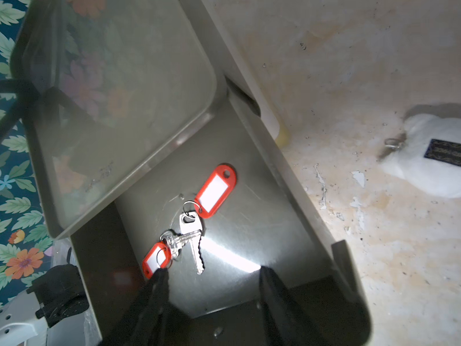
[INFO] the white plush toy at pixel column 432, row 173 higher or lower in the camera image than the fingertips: higher
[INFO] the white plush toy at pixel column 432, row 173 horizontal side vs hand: right
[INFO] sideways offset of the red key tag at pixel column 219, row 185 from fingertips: right by 9 mm
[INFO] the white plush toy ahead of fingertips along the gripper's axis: 96 mm
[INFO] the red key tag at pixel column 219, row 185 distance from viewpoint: 158 mm
